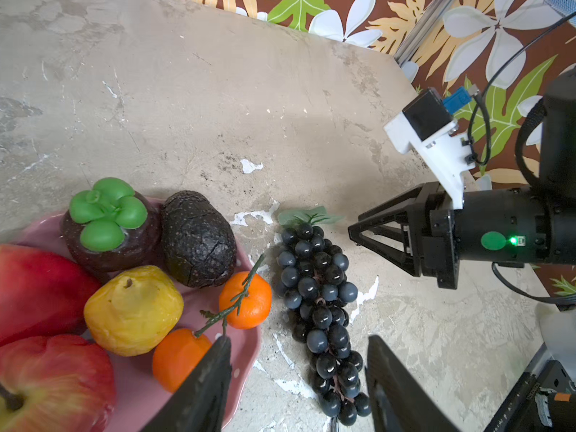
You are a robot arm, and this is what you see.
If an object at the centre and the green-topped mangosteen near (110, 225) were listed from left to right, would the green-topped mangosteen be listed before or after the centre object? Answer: Before.
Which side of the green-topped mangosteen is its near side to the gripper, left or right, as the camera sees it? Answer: Right.
